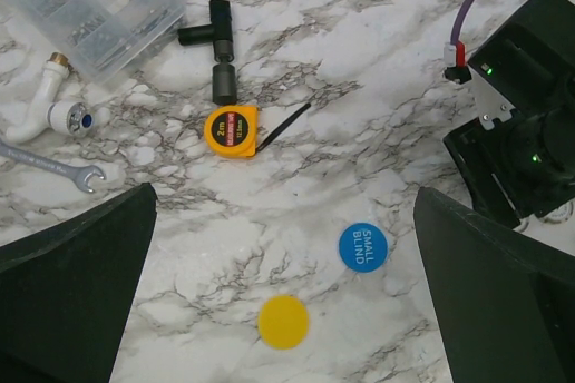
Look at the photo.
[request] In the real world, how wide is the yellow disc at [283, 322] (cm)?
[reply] 4.9cm
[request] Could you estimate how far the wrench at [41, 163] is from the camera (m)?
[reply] 0.471m
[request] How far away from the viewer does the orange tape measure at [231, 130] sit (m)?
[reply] 0.466m
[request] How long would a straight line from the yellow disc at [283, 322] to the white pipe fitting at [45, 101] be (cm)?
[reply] 34.6cm
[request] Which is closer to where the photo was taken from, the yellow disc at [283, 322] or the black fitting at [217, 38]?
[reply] The yellow disc
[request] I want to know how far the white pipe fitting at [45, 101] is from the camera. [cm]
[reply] 47.2cm
